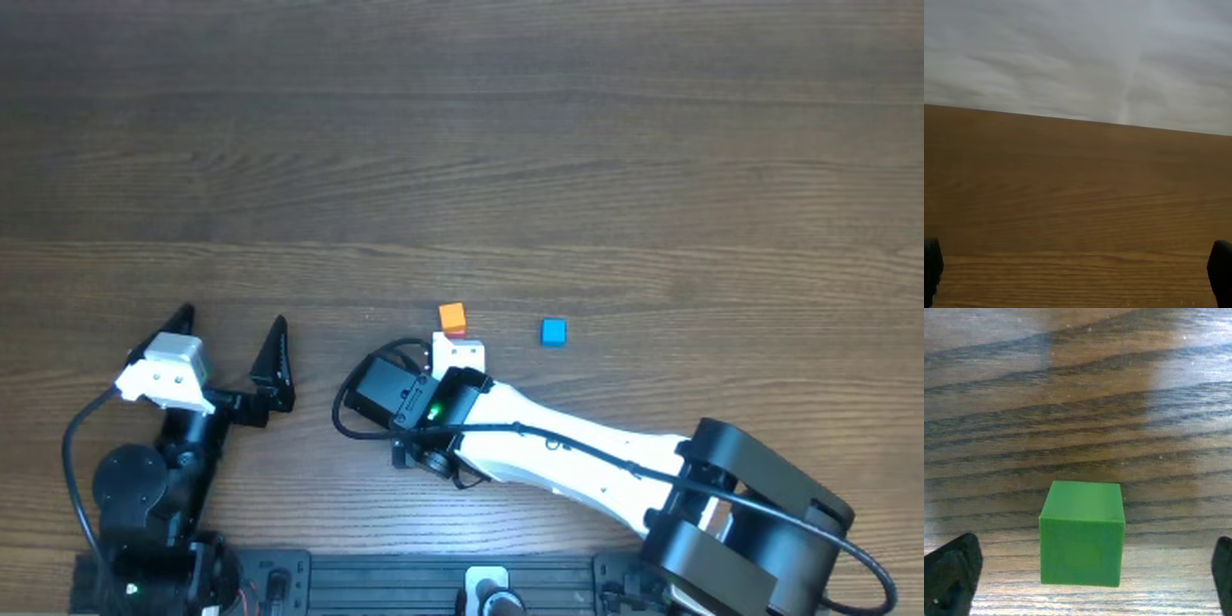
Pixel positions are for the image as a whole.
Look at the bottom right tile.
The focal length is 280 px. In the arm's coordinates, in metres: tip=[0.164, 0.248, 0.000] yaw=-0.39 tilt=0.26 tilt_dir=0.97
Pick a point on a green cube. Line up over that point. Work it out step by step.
Green cube: pixel (1082, 532)
Spot straight below the gripper: (1098, 547)
Offset right in the image ≈ -0.004 m
Offset up in the image ≈ 0.013 m
Image right, in the arm's axes = (cos(yaw), sin(yaw)) = (cos(-0.39), sin(-0.39)) = (0.925, -0.380)
Image up, in the arm's axes = (-sin(yaw), cos(yaw)) = (0.380, 0.925)
Move = offset right × image right + offset up × image up = -0.004 × (0.925, -0.380) + 0.013 × (0.380, 0.925) = (0.001, 0.014) m
Target = tip + move = (0.164, 0.248) + (0.001, 0.014) = (0.165, 0.262) m
Distance to move = √(0.001² + 0.014²) = 0.014 m
Lined up to begin with (within 0.02 m)? 0.014 < 0.02, so yes
